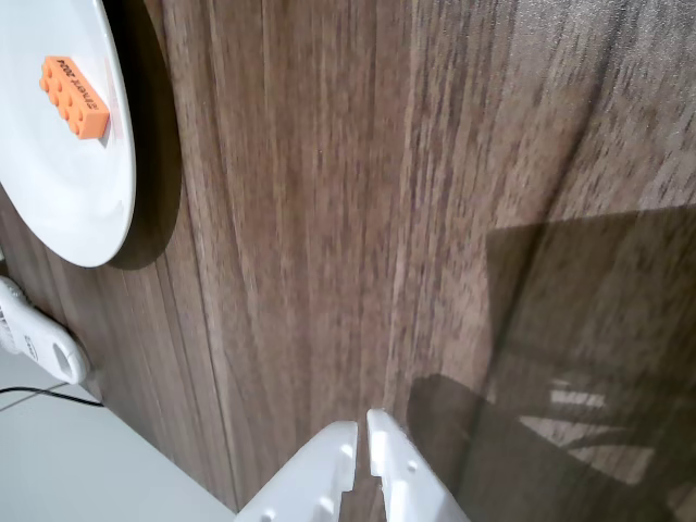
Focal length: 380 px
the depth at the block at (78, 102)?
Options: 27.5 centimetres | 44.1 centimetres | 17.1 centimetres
17.1 centimetres

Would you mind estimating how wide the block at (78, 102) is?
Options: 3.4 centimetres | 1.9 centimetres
1.9 centimetres

